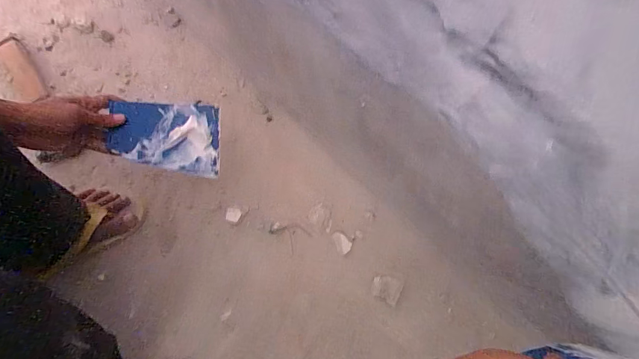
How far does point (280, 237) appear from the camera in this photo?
1.763 feet

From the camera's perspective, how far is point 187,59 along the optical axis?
659 millimetres

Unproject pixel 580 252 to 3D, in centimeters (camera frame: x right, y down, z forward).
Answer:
(22.0, 6.2, 28.7)

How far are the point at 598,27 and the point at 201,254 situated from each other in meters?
0.525

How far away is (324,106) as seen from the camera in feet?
1.549

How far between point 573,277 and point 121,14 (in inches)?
34.32

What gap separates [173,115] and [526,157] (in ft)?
1.407

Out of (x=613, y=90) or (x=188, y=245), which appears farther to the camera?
(x=188, y=245)

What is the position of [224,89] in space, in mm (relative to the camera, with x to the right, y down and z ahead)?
(-182, -172, 641)

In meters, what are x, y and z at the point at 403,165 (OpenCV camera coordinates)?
(0.104, -0.017, 0.417)

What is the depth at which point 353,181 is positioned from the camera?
550mm

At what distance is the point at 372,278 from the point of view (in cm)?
51.2

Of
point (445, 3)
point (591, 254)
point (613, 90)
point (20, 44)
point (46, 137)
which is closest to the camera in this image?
point (613, 90)

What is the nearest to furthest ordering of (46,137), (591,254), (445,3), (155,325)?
(445,3) → (591,254) → (46,137) → (155,325)

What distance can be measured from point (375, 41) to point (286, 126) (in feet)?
1.075

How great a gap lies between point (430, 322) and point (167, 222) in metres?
0.436

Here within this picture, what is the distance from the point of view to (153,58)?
666mm

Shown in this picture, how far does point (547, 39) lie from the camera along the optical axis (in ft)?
0.628

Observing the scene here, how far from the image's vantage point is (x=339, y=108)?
0.440 meters

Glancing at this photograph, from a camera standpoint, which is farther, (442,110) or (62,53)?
(62,53)

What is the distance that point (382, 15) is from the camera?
27.3 cm

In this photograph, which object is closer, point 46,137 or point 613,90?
point 613,90

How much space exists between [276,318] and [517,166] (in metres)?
0.388
